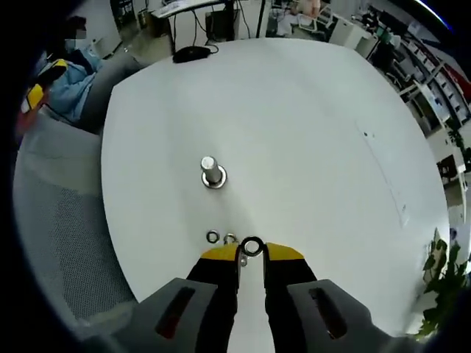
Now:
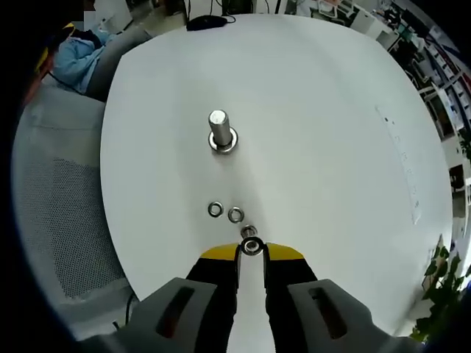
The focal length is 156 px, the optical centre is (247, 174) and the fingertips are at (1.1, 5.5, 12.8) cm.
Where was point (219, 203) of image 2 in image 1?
[216, 231]
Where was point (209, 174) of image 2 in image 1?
[204, 207]
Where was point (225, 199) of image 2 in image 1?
[220, 228]
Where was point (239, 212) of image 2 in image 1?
[233, 238]
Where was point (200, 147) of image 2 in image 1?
[194, 183]
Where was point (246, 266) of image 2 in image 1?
[246, 269]
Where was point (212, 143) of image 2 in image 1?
[205, 181]
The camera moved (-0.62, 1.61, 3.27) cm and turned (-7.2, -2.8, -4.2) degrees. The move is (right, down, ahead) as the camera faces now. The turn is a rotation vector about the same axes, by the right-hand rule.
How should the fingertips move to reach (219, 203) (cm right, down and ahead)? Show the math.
Same point in image 1: (216, 231)
Lens distortion: small
Corrected for the turn = (216, 231) rotated by (7.2, 2.8, 4.2) degrees = (222, 207)
Disparity in y = 207 - 203 = 4 px, too small to triangulate
Depth ≈ 18.5 cm
Right of the camera = (x - centre x) * depth / focal length = (219 - 247) * 18.5 / 156 = -3.3 cm
Down from the camera = (y - centre y) * depth / focal length = (203 - 174) * 18.5 / 156 = 3.4 cm
From the fingertips = (right, down, depth) - fingertips = (-3.3, 3.4, 18.5) - (1.1, 5.5, 12.8) = (-4.4, -2.1, 5.7) cm
Between the fingers? no
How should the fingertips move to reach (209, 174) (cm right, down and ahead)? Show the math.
Same point in image 1: (204, 207)
Lens distortion: too large to triangulate
Depth ≈ 19.1 cm
Right of the camera = (x - centre x) * depth / focal length = (209 - 247) * 19.1 / 156 = -4.7 cm
Down from the camera = (y - centre y) * depth / focal length = (174 - 174) * 19.1 / 156 = 0.0 cm
From the fingertips = (right, down, depth) - fingertips = (-4.7, 0.0, 19.1) - (1.1, 5.5, 12.8) = (-5.8, -5.5, 6.3) cm
Between the fingers? no
